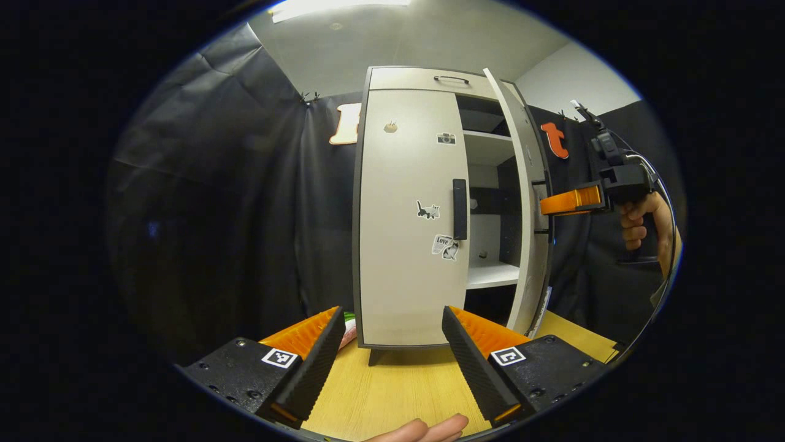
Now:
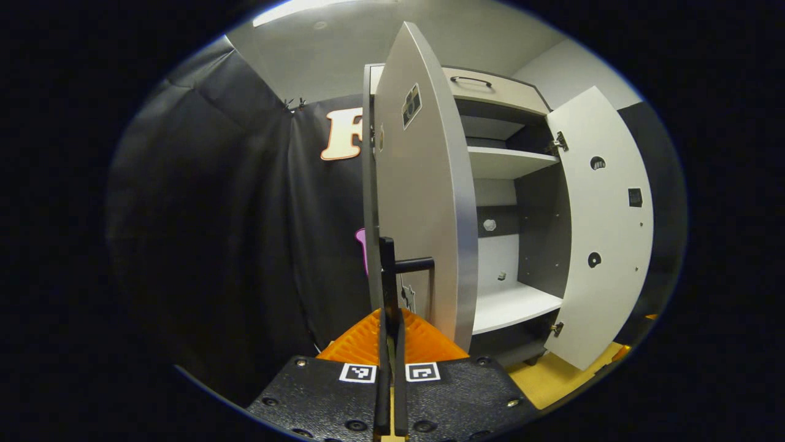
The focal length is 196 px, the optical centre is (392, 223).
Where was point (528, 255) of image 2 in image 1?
[507, 235]
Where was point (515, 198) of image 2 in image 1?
[497, 183]
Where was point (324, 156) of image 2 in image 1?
[332, 141]
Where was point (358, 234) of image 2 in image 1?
hidden
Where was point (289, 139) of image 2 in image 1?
[303, 126]
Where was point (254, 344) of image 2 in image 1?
[245, 296]
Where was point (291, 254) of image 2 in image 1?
[293, 224]
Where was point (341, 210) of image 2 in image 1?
[343, 187]
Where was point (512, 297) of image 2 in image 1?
[485, 271]
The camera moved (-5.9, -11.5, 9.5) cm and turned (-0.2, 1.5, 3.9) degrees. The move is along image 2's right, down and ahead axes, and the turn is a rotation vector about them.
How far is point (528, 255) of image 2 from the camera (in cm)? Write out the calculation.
Same point in image 1: (507, 235)
Lens distortion: too large to triangulate
Depth ≈ 58.5 cm
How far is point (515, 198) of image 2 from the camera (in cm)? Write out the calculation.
Same point in image 1: (497, 183)
Lens distortion: too large to triangulate
Depth ≈ 65.4 cm
